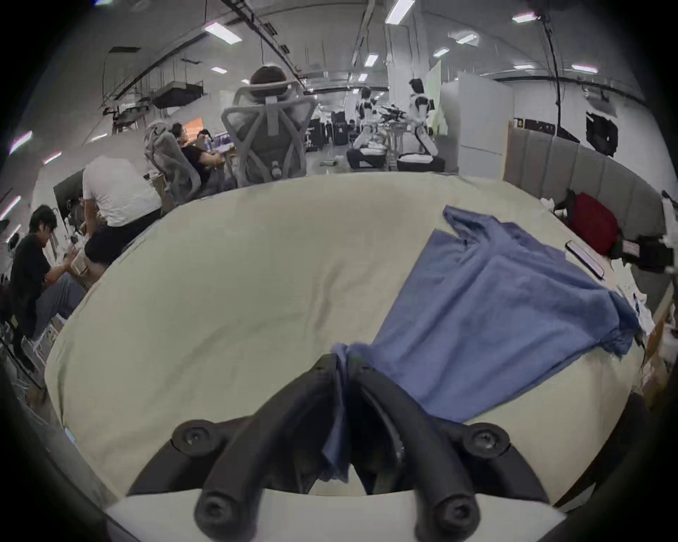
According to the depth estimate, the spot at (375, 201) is 555 mm from the camera.
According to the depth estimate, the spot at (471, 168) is 2407 mm from the camera.
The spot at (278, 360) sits 197 mm from the camera.
